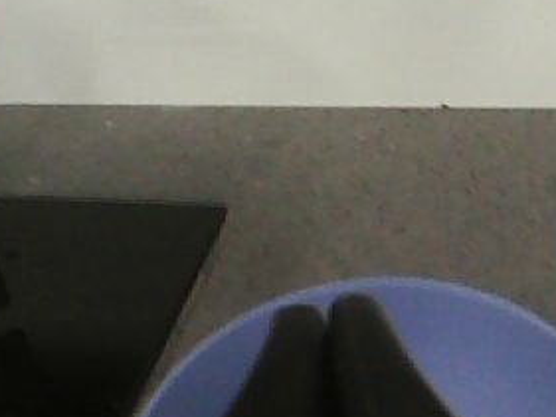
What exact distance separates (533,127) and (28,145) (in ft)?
0.980

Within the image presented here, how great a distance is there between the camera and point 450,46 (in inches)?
21.45

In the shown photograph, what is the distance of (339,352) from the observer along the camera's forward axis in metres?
0.098

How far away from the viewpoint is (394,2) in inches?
21.03

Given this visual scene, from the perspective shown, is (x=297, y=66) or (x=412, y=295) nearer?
(x=412, y=295)

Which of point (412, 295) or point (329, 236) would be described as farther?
point (329, 236)

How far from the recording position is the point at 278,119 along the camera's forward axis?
1.886ft

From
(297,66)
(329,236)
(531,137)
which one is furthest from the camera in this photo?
(297,66)

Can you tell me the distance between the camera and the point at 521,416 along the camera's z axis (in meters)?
0.332

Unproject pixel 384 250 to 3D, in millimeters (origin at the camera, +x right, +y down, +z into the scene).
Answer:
(52, 20, 471)

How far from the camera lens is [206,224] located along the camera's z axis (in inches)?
19.64

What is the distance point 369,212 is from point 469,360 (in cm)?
16.2

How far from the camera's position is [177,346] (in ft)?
1.443

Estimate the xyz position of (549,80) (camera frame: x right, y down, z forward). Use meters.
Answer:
(0.156, -0.074, 0.546)

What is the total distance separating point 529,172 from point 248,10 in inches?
7.34

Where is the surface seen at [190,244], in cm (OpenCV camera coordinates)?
(-4.3, 1.7, 48.8)

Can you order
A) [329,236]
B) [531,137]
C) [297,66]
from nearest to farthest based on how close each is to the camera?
1. [329,236]
2. [531,137]
3. [297,66]

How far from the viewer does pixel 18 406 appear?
42.2 centimetres

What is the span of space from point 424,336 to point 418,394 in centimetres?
26.1

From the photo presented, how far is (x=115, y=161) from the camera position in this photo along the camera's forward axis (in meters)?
0.566

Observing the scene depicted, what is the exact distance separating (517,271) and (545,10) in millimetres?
160

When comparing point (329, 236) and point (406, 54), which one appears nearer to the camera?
point (329, 236)

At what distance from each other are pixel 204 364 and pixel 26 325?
15.7 centimetres
